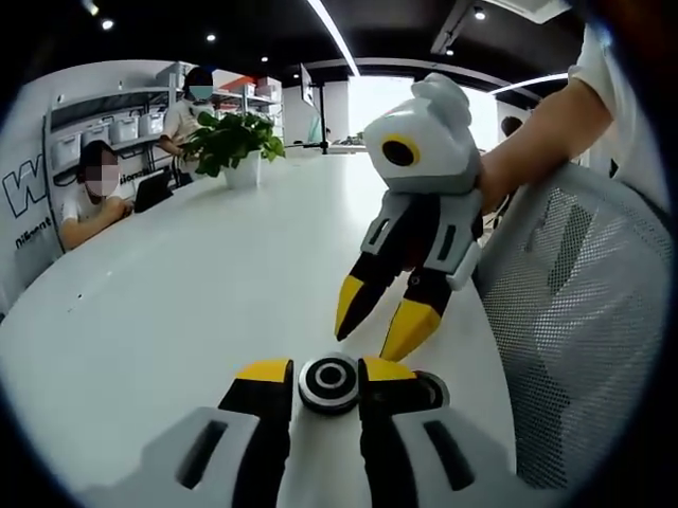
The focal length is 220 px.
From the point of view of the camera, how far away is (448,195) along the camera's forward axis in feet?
0.468

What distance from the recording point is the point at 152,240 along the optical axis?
372mm

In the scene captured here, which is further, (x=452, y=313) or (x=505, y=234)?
(x=505, y=234)

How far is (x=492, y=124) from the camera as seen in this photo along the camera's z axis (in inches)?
158.09

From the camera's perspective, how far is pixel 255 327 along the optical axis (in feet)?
0.610

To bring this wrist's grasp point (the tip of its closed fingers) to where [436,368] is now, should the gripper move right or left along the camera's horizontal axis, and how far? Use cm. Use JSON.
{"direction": "right", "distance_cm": 7.5}

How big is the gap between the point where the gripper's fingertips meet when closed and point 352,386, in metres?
0.023

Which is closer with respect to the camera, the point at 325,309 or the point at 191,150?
the point at 325,309

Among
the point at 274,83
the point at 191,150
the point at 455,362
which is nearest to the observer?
the point at 455,362

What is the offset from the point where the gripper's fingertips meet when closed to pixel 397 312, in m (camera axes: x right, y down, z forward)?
(0.036, -0.024, 0.016)

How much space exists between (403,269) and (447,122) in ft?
0.404

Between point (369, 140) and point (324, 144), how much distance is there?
2.053 metres

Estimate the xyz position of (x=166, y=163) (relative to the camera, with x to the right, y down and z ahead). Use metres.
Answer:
(-2.111, -1.188, 2.063)

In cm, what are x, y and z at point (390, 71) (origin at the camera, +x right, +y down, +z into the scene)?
(143.1, -467.2, 403.1)

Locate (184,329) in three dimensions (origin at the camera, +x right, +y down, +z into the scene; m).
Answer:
(-0.146, 0.071, 0.176)

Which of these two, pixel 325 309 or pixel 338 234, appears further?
pixel 338 234

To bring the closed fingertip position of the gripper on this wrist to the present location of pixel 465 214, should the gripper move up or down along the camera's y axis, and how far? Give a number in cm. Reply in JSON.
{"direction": "up", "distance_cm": 8.7}

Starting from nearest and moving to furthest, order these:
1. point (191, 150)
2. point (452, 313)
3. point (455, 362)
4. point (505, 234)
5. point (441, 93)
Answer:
1. point (441, 93)
2. point (455, 362)
3. point (452, 313)
4. point (505, 234)
5. point (191, 150)

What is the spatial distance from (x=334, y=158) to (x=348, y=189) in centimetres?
97.8

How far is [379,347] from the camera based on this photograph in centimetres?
16.6

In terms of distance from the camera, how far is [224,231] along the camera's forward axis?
384 mm

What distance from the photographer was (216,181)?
0.957 m

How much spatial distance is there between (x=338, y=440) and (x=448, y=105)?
0.727 feet

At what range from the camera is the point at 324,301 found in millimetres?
218

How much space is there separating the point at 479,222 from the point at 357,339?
13.0cm

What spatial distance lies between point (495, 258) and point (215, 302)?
0.328 m

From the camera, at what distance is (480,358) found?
14.2 cm
